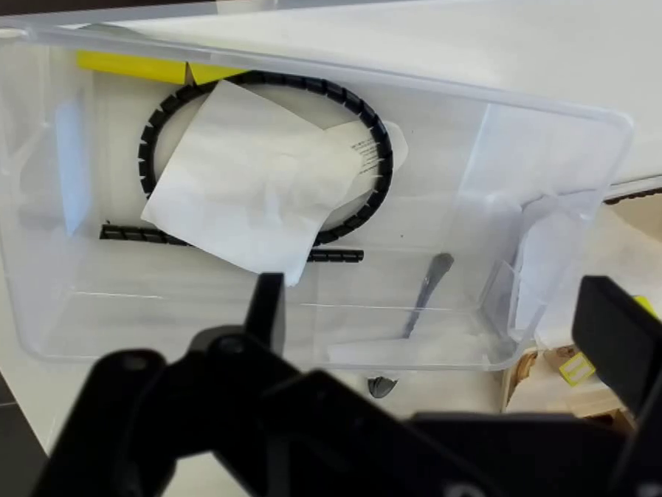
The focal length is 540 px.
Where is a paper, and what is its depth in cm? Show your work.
Pixel: (258, 173)
Opposite edges: (178, 144), (321, 223)
Size in the image = √((321 − 178)² + (223 − 144)²) = 163 px
Actual size ≈ 12.0 cm
Depth = focal length × actual size ÷ size in the image = 540 × 12.0 ÷ 163 = 39.8 cm
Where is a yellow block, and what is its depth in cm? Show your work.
Pixel: (136, 66)
Opposite edges: (77, 60), (184, 73)
Size in the image = √((184 − 77)² + (73 − 60)²) = 108 px
Actual size ≈ 6.5 cm
Depth = focal length × actual size ÷ size in the image = 540 × 6.5 ÷ 108 = 32.5 cm
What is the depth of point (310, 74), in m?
0.352
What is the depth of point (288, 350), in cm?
50.8
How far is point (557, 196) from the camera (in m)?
0.457
